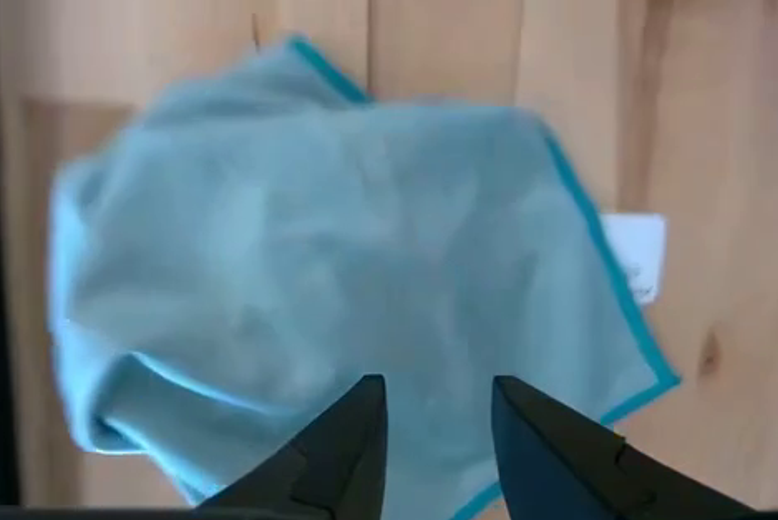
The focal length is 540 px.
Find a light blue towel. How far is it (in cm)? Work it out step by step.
Pixel: (316, 238)
Opposite edges: (120, 453), (555, 142)
Span in pixels = sqrt((555 - 120)^2 + (453 - 142)^2) = 535 px
Physical span ≈ 19.9 cm
Distance = focal length * physical span / span in pixels = 540 * 19.9 / 535 = 20.1 cm
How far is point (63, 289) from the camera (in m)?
0.192
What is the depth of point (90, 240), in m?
0.189
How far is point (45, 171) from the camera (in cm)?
19.0
